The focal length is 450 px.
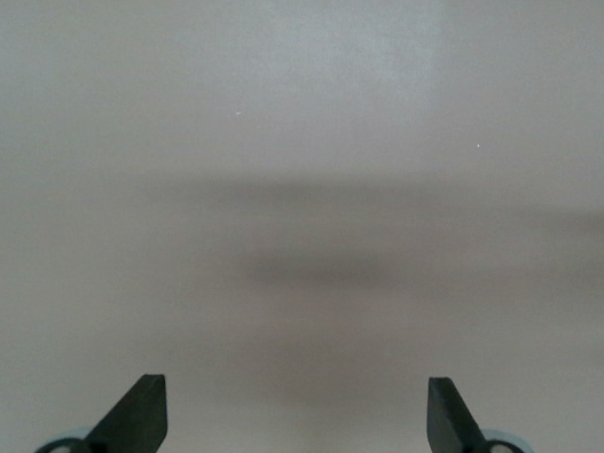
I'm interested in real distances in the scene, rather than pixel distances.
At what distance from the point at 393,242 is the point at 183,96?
11.68 inches

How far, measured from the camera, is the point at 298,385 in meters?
0.60

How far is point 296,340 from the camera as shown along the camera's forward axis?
1.908ft

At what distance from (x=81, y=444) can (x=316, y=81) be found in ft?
1.45

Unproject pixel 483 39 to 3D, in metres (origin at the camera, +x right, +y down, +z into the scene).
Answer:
(0.197, -0.203, 0.467)

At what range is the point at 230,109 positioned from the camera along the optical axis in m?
0.51

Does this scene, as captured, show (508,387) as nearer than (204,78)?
No

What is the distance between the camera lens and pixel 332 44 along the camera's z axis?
0.48m

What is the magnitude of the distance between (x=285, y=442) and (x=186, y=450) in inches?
5.61

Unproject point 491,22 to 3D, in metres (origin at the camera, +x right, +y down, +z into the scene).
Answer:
(0.204, -0.220, 0.461)

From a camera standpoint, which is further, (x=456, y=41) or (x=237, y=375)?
(x=237, y=375)

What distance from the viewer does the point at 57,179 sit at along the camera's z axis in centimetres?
54.0

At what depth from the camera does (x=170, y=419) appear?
62.5 cm

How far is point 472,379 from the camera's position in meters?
0.58

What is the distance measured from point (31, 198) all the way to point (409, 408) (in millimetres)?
552

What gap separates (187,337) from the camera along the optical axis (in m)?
0.59

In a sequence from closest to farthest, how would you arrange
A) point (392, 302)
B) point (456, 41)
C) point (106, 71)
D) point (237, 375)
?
point (456, 41), point (106, 71), point (392, 302), point (237, 375)

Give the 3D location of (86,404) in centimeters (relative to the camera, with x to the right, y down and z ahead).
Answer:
(-29.5, 24.4, 62.7)

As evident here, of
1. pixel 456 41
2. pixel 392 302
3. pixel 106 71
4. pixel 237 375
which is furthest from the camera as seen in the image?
pixel 237 375

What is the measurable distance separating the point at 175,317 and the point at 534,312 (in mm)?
460

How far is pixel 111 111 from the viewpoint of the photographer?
20.22 inches

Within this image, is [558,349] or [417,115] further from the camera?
[558,349]

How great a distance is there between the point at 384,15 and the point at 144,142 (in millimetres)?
304
